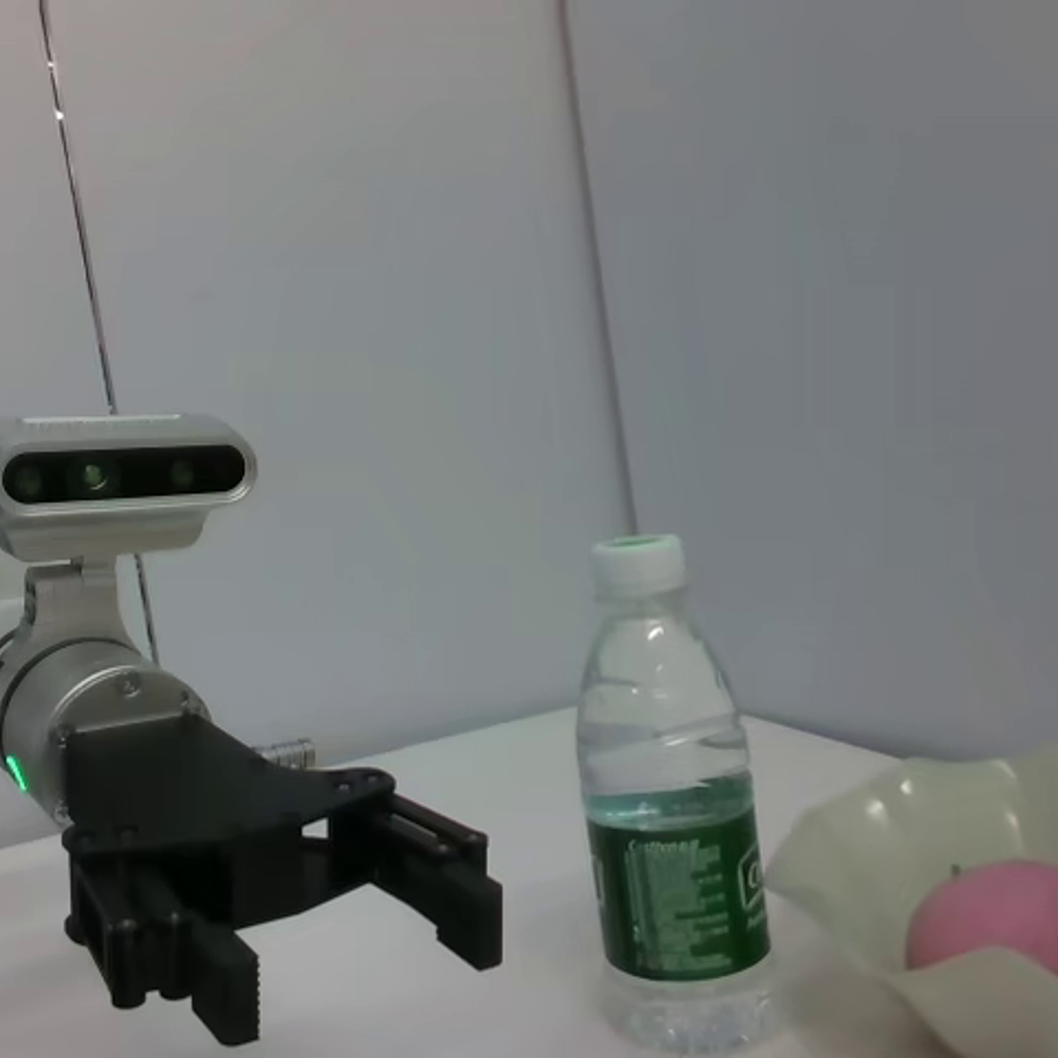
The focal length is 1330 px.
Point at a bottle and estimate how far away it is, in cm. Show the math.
Position in the image: (671, 818)
Edges: (582, 806), (753, 788)
Apparent size = √((753 - 582)² + (806 - 788)²) = 172 px
Actual size ≈ 5.9 cm
Depth = focal length × actual size / apparent size = 1330 × 5.9 / 172 = 45.6 cm
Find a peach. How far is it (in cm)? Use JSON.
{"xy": [990, 913], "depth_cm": 42.5}
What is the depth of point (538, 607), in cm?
95.9
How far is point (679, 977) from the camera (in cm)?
45.9
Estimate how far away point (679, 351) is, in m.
0.877
